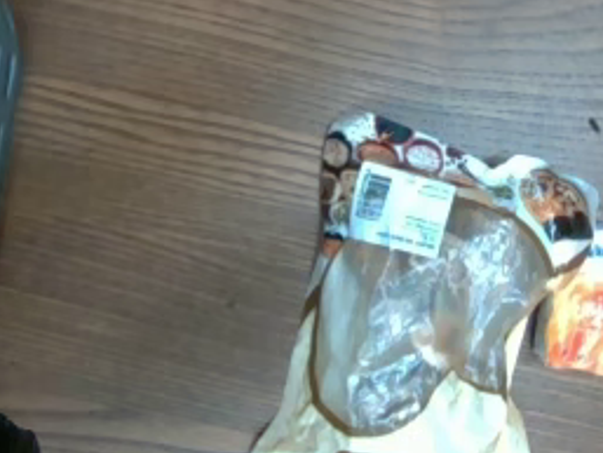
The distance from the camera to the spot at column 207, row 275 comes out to 409 millimetres.
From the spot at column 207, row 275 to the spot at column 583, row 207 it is 200 millimetres.
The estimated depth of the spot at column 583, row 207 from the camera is 385 millimetres.
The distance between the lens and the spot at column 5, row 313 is 413 millimetres.
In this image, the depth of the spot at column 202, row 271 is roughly 409 millimetres.
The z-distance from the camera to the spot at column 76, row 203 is 409 millimetres.
